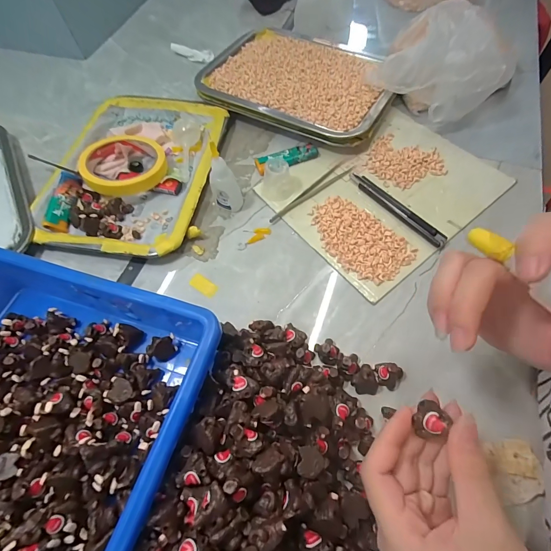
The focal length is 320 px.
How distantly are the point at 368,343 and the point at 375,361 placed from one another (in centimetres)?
1.8

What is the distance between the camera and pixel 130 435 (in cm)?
26.4

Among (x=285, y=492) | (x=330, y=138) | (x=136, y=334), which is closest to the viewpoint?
(x=285, y=492)

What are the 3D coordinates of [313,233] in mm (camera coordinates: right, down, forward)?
(44, -47, 360)

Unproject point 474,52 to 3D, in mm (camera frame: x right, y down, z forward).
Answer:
(227, -254, 360)

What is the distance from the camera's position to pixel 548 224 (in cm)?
15.5

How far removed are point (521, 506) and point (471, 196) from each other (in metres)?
0.30

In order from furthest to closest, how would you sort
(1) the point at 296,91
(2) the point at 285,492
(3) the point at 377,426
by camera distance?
(1) the point at 296,91 → (3) the point at 377,426 → (2) the point at 285,492

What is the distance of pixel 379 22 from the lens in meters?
0.59

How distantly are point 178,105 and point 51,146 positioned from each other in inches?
7.24

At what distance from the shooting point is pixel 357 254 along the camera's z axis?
337mm

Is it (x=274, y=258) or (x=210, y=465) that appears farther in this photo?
(x=274, y=258)

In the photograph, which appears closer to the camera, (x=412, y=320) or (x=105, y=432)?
(x=105, y=432)

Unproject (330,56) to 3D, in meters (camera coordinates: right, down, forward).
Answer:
(0.083, -0.323, 0.473)

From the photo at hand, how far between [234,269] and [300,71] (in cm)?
30.4

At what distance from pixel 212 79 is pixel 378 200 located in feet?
0.94

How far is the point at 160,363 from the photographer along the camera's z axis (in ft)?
0.99

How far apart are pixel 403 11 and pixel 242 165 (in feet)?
1.54

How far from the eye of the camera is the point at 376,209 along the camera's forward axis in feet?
1.20

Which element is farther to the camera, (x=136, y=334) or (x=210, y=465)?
(x=136, y=334)

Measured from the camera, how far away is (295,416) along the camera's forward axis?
0.782 feet

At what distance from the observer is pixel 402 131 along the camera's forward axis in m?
0.43

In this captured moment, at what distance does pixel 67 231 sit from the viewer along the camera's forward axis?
1.228ft
